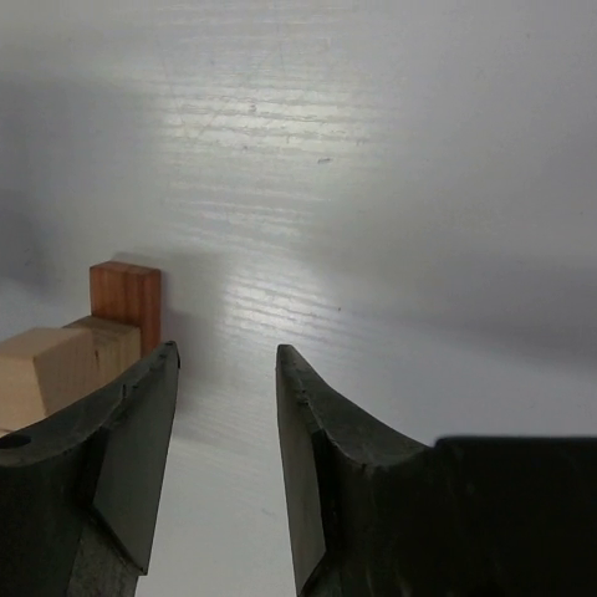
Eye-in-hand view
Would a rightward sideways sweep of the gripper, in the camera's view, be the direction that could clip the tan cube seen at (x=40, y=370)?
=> no
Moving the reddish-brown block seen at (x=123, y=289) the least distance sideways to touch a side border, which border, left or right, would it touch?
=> left
